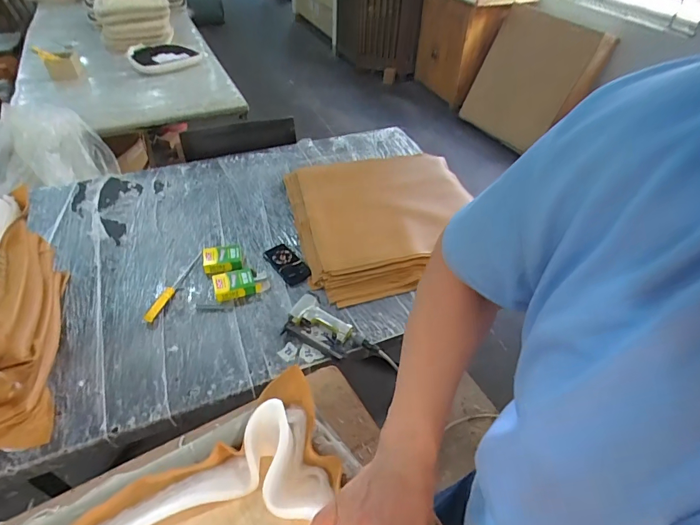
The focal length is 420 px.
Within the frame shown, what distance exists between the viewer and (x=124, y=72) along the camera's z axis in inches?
94.09

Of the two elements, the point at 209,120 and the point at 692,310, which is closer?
the point at 692,310

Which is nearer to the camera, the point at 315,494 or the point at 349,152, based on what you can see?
the point at 315,494

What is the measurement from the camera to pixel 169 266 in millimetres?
1228

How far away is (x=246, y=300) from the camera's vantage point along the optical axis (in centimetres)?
114.5

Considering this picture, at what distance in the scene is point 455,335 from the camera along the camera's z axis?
17.21 inches

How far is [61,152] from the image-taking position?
1.84m

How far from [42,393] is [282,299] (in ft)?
1.89

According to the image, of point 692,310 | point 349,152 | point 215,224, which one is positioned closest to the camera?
point 692,310

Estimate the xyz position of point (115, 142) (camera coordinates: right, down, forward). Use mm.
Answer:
(-1320, -673, 2340)

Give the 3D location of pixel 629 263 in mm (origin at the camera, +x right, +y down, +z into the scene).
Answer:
(148, 0, 221)

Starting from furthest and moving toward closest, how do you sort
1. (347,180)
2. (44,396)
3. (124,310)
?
(347,180), (124,310), (44,396)

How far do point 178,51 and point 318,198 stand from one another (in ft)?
4.33

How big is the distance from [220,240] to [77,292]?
410mm

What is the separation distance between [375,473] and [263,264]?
0.88 metres

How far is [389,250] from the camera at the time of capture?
4.373 ft

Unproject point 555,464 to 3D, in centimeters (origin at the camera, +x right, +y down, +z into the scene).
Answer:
(12.3, 12.1, 24.9)

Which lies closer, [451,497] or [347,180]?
[451,497]

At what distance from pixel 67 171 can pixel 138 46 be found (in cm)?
100.7

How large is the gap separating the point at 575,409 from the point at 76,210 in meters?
1.55

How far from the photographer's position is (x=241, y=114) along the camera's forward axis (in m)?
2.17

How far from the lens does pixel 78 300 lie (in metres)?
1.10

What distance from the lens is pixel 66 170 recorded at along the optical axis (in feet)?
6.13
